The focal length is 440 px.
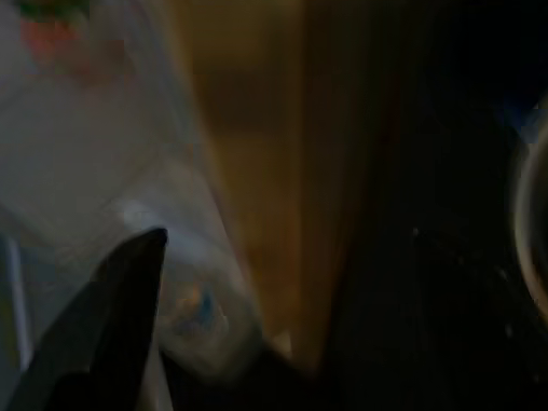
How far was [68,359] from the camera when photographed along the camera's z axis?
0.223ft

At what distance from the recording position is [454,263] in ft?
0.307

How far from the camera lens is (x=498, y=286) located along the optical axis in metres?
0.086

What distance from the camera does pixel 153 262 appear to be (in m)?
0.103
